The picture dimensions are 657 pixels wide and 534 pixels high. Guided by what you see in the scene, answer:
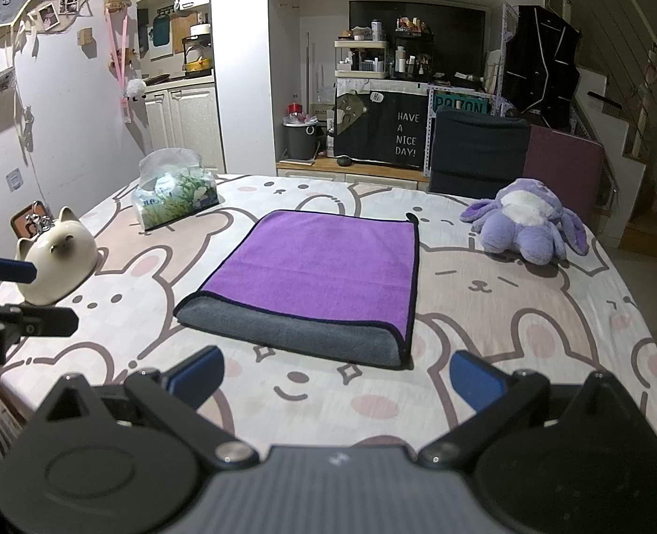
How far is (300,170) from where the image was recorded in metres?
2.393

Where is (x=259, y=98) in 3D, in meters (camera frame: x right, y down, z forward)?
(-0.475, -1.145, 2.153)

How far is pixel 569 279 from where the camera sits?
0.488m

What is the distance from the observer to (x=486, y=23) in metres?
1.784

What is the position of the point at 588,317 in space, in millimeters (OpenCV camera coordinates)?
(389, 75, 414)

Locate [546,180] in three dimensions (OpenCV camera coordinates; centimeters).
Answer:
(124.4, -49.9, 168.5)

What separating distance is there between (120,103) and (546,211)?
1393 mm

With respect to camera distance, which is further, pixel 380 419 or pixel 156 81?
pixel 156 81

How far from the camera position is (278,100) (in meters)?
2.232

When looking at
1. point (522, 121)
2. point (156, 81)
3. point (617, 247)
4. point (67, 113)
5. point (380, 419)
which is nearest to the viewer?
point (380, 419)

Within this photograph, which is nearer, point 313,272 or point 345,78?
point 313,272

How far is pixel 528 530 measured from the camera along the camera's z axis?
3.4 centimetres

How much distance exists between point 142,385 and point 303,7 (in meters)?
2.807

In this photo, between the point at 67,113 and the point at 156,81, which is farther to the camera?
the point at 156,81

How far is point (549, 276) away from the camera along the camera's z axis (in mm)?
498

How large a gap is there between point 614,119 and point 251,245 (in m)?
2.306

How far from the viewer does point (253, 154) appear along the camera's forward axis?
242.2cm

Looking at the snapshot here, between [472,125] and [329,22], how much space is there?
1.675 m

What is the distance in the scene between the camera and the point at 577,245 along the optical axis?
54.0cm

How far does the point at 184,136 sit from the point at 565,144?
8.741 feet

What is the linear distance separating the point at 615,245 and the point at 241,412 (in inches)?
108.20

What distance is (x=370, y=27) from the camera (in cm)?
203.0

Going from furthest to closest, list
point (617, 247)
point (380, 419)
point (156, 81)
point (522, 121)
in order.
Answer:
point (156, 81) → point (617, 247) → point (522, 121) → point (380, 419)
